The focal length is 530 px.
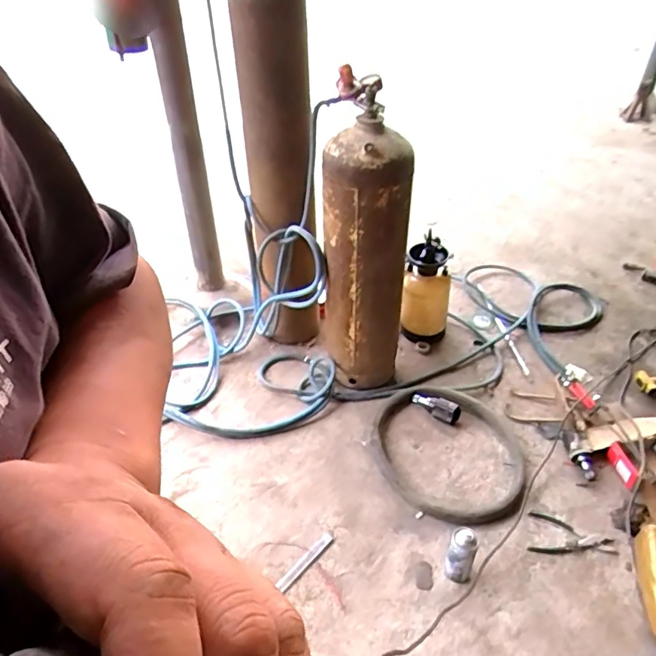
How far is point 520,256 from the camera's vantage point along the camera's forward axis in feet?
8.311

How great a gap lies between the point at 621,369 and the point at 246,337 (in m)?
1.478

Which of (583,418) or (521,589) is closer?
(521,589)

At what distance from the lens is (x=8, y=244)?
8.86 inches

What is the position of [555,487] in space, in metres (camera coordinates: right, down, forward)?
(0.692, 0.484, 1.618)

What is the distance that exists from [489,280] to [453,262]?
21.3 centimetres

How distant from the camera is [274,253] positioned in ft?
5.842

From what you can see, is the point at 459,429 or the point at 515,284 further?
the point at 515,284

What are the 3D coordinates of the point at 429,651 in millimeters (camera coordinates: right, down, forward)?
(241, 772, 1268)

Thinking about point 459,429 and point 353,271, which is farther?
point 459,429

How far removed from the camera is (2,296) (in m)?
0.221

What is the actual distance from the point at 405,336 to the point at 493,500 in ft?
2.371

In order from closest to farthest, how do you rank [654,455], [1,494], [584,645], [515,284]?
1. [1,494]
2. [584,645]
3. [654,455]
4. [515,284]

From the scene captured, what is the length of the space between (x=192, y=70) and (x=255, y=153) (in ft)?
0.974

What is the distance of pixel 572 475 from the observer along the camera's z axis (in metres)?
1.647

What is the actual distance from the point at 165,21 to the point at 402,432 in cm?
143.8

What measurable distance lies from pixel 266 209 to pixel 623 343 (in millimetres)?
1547

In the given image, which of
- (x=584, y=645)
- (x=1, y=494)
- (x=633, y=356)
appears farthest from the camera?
(x=633, y=356)

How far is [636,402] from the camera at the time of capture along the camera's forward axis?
1.964 meters

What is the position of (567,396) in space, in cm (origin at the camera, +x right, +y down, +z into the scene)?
(84.5, 24.0, 187.7)

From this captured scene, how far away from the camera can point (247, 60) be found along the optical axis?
4.626 ft

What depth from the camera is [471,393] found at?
193.1 cm

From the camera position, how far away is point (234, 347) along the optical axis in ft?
6.654
